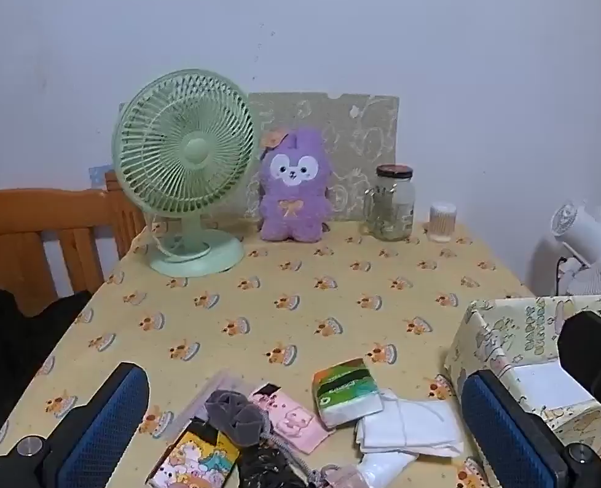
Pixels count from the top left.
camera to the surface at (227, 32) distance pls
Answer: 67.1 centimetres.
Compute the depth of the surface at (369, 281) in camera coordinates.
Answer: 58.5 centimetres.
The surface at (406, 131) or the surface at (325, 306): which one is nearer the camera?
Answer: The surface at (325, 306).
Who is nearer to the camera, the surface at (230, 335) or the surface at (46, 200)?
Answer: The surface at (230, 335).
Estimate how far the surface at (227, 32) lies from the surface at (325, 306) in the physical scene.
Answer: 56.6 centimetres.
